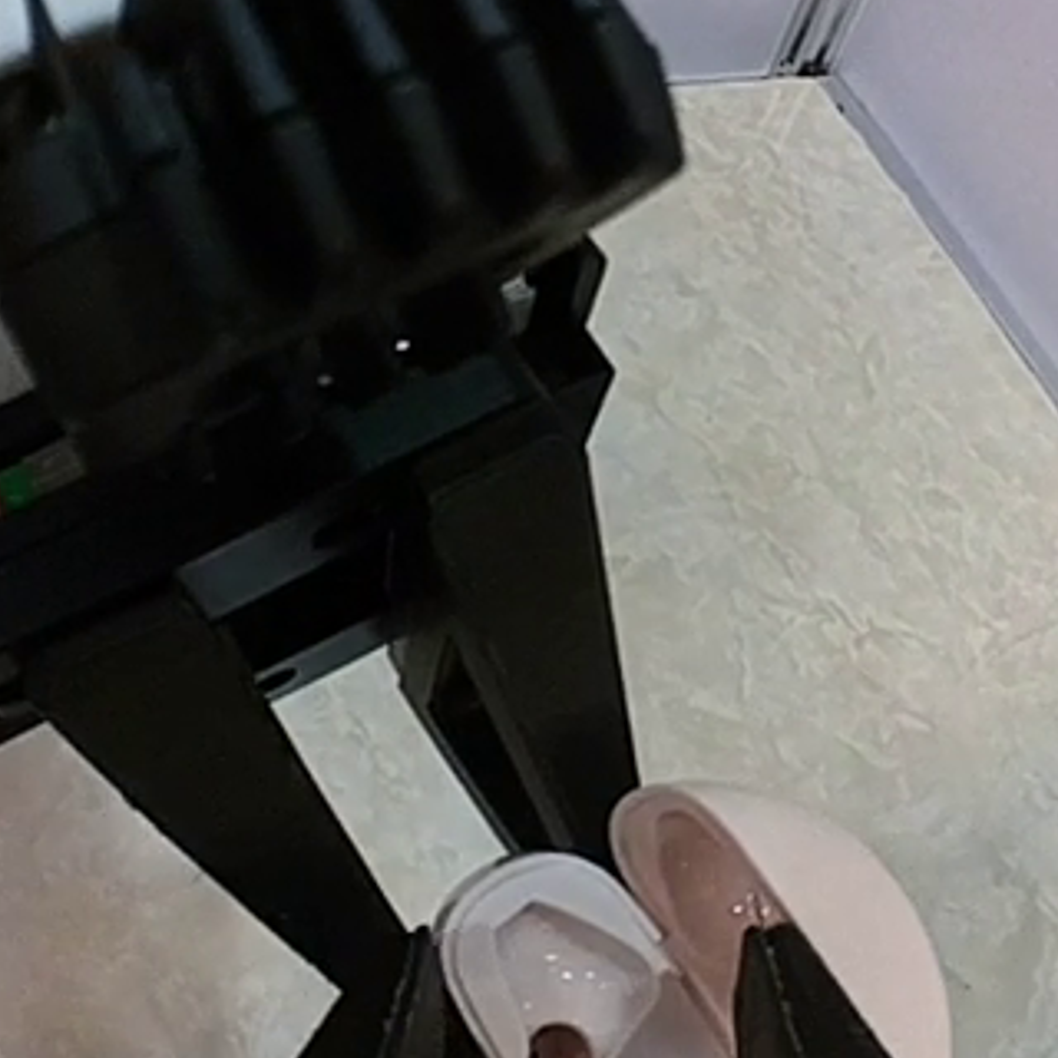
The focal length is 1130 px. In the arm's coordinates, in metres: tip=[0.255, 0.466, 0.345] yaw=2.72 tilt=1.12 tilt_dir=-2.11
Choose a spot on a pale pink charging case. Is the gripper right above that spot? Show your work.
Pale pink charging case: pixel (593, 990)
Spot straight below the gripper: (569, 992)
Gap right in the picture ~ 0.003 m
Gap up in the picture ~ 0.000 m
Picture right, in the arm's axes = (cos(yaw), sin(yaw)) = (cos(2.72), sin(2.72)) = (-0.912, 0.409)
Picture up, in the arm's axes = (-sin(yaw), cos(yaw)) = (-0.409, -0.912)
Move = gap right * picture right + gap up * picture up = 0.003 * (-0.912, 0.409) + 0.000 * (-0.409, -0.912) = (-0.003, 0.001) m
New position = tip + move = (0.255, 0.466) + (-0.003, 0.001) = (0.252, 0.467) m
Distance to move = sqrt((-0.003)**2 + 0.001**2) = 0.003 m
Lined up (within 0.02 m)? 0.003 < 0.02, so yes
